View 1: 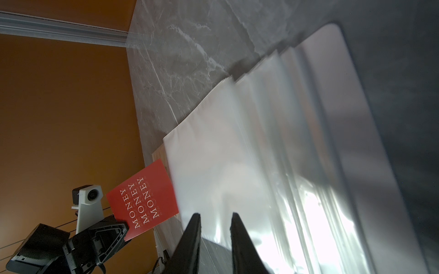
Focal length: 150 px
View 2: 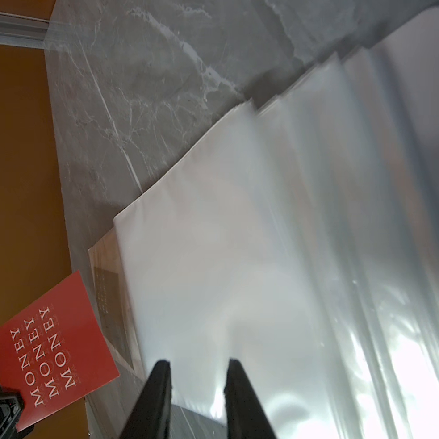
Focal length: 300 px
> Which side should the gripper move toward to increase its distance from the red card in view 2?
Right
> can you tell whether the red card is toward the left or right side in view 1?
Left
